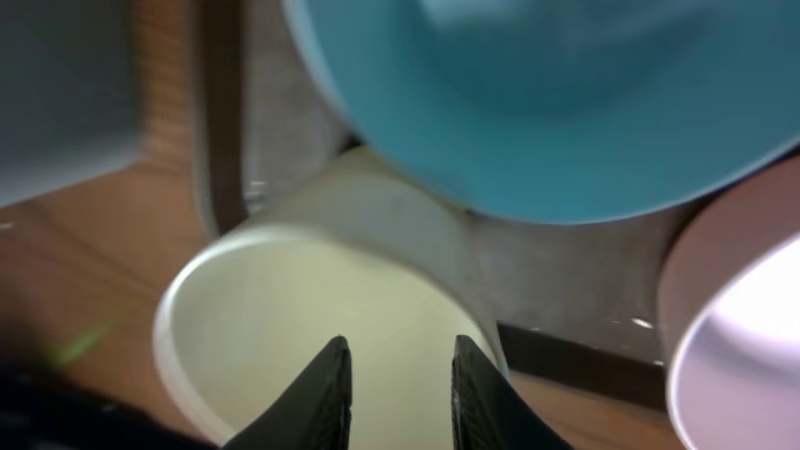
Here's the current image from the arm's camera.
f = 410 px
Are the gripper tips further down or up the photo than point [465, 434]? Up
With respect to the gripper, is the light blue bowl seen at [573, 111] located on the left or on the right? Right
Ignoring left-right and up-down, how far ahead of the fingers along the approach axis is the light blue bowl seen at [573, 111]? 58 millimetres
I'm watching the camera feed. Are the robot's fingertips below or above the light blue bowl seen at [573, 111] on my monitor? Below
